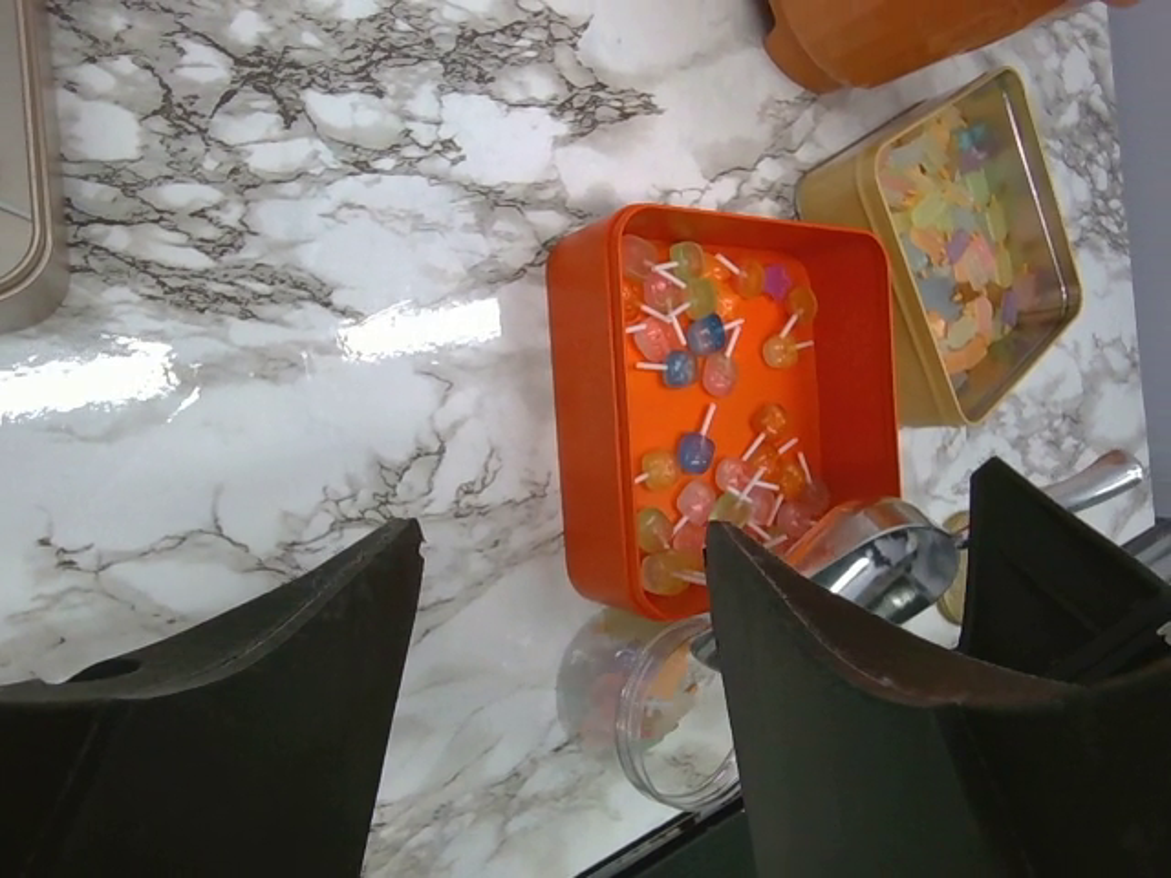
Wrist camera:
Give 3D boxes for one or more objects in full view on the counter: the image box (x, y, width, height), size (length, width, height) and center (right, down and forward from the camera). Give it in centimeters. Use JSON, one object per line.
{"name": "orange plastic container", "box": [547, 205, 353, 415], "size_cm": [19.0, 18.4, 5.5], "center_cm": [7.7, -1.7, 37.1]}

